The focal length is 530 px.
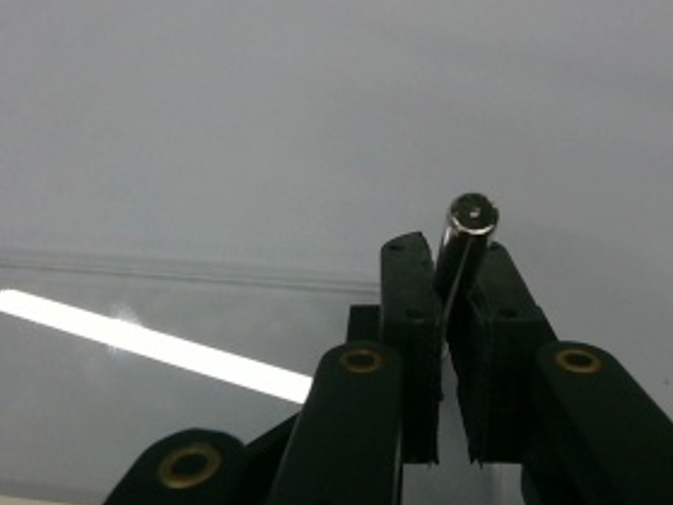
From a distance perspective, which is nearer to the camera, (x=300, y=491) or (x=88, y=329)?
(x=300, y=491)

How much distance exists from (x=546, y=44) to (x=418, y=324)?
0.401 feet

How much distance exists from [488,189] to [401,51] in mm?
54

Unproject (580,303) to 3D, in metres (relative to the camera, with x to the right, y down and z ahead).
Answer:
(0.059, 0.012, 0.121)

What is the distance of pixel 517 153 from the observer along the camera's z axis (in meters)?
0.140

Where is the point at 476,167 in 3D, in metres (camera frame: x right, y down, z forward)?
(0.038, -0.023, 0.140)

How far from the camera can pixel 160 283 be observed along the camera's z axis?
13.5cm

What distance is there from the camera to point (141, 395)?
0.124 metres

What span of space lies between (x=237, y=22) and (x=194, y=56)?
0.018 meters

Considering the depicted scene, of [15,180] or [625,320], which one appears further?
[15,180]

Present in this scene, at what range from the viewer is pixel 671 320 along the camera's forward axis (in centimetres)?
11.7

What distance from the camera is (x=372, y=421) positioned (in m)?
0.059

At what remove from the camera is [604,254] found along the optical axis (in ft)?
0.412

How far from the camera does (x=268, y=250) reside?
13.6 cm

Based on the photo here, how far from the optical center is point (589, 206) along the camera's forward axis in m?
0.132

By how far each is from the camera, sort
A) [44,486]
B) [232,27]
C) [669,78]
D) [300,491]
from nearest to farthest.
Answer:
[300,491]
[44,486]
[669,78]
[232,27]

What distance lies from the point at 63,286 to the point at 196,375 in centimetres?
4.2

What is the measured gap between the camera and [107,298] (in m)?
0.135

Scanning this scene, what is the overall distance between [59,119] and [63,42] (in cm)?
3.1

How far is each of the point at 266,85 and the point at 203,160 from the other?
3.0 centimetres

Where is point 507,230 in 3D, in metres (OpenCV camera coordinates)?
(0.044, -0.006, 0.131)

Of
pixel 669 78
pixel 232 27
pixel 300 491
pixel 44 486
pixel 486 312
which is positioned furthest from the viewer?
pixel 232 27

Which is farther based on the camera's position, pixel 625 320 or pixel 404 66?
pixel 404 66
